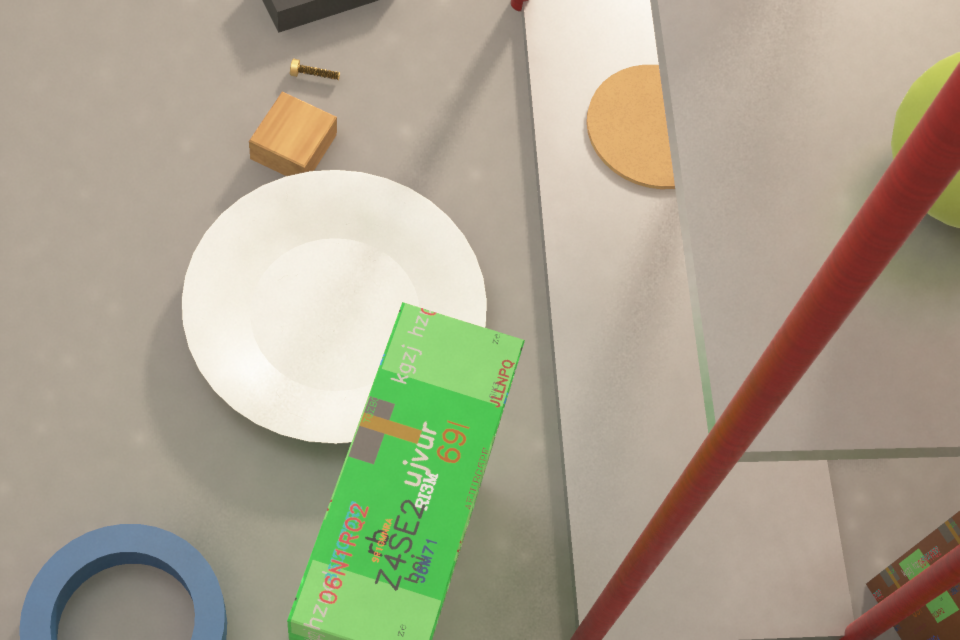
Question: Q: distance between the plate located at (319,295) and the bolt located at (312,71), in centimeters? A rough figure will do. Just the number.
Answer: 16

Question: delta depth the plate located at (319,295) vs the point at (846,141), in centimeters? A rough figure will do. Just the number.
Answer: 30

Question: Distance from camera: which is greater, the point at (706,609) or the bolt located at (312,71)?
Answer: bolt located at (312,71)

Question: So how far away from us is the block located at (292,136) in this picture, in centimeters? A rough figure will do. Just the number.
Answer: 92

